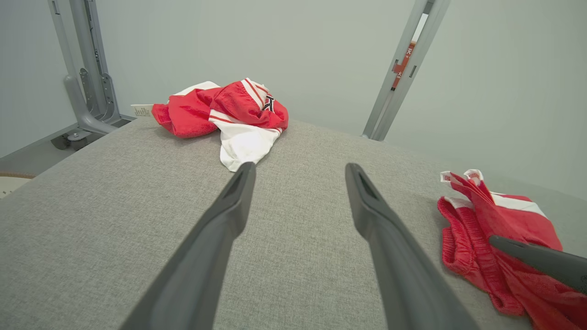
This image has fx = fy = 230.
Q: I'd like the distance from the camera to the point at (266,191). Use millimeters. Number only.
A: 278
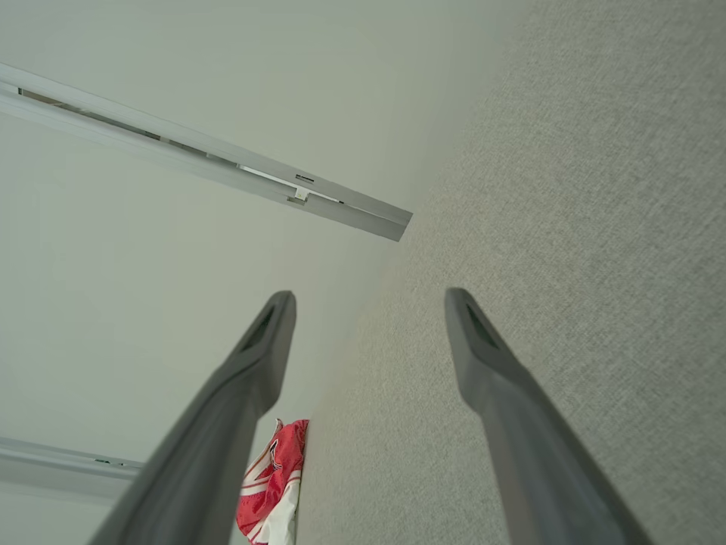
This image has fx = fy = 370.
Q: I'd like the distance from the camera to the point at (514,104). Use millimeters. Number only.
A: 295
